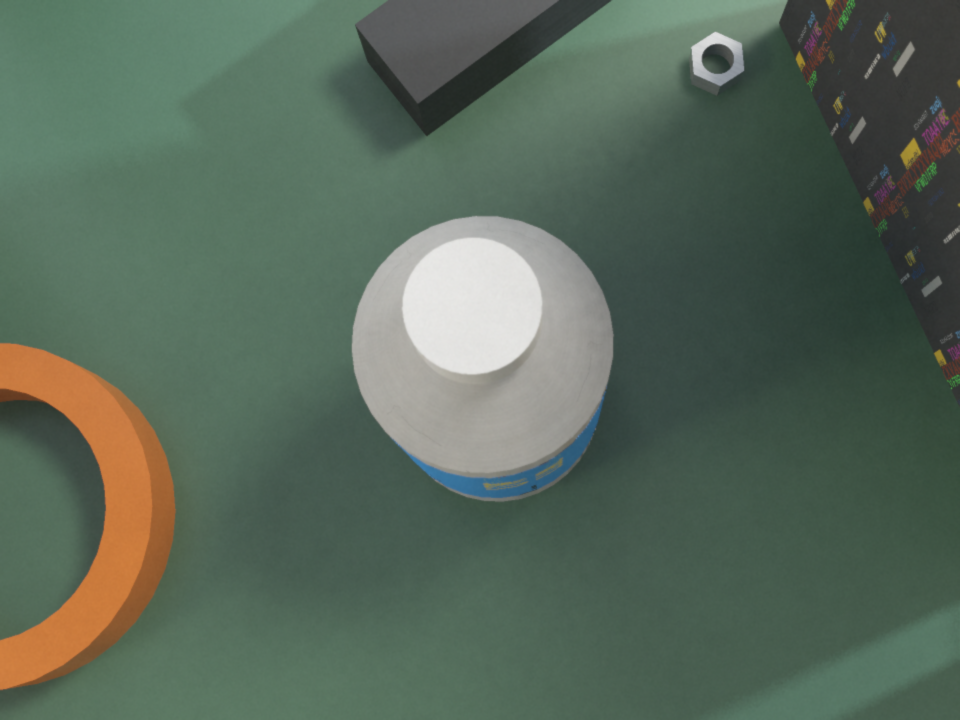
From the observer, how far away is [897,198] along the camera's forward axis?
0.383 metres

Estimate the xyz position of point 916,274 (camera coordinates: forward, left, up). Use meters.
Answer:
(0.391, -0.132, 0.026)

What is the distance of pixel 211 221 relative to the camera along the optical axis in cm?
42.4

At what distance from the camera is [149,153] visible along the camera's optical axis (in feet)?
1.409

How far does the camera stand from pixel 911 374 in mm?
402

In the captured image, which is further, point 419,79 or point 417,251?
point 419,79

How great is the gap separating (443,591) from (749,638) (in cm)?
9.4

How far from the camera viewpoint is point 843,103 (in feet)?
1.300

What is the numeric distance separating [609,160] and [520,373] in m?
0.148

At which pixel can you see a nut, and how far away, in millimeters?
(721, 49), 420 millimeters

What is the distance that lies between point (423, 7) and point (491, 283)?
0.156m

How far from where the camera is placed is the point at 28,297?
42.3 cm

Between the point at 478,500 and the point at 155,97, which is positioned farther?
the point at 155,97

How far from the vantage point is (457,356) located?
10.88 inches

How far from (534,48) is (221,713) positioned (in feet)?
0.761

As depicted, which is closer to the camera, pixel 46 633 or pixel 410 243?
pixel 410 243

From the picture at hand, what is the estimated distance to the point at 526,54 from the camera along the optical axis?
421 millimetres

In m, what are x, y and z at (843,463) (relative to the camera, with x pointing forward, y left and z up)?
(0.399, -0.112, -0.032)
